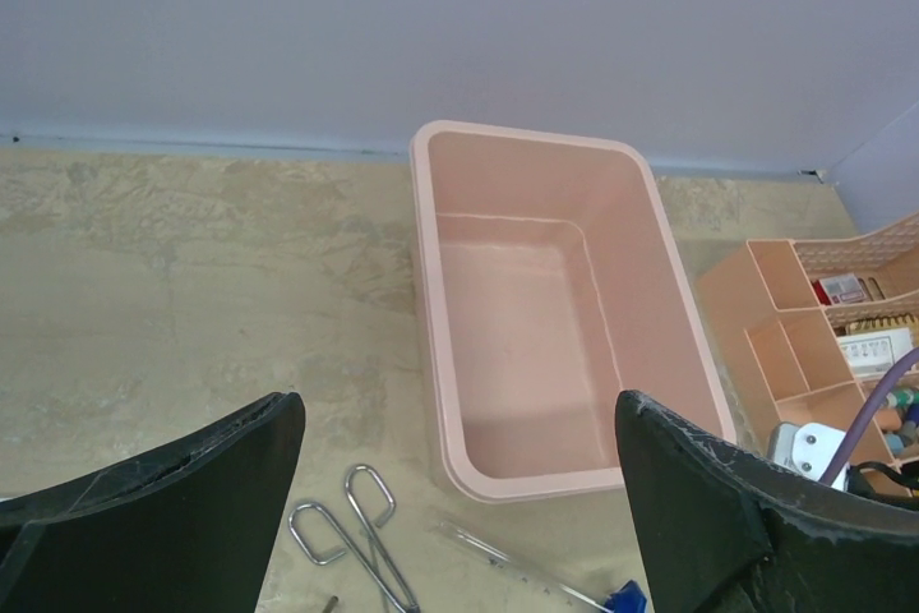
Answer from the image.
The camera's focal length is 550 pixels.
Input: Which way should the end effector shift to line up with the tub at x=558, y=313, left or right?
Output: Right.
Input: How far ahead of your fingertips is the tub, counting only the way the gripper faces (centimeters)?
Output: 29.5 centimetres.
